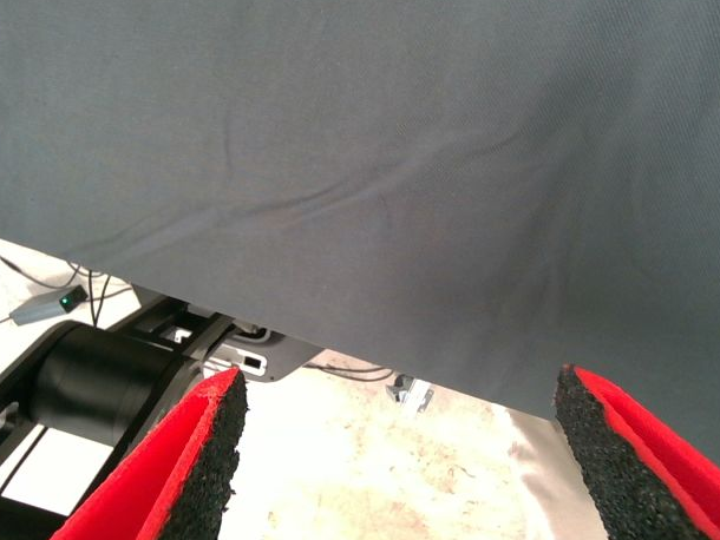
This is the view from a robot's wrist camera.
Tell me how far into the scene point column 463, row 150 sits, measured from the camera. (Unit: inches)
7.6 inches
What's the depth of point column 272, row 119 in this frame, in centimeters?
19.7 centimeters
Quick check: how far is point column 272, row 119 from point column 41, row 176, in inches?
5.0 inches
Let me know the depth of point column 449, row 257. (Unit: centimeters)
21.7 centimeters
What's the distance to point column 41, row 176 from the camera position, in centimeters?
22.7 centimeters
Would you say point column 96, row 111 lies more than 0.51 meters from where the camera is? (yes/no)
No
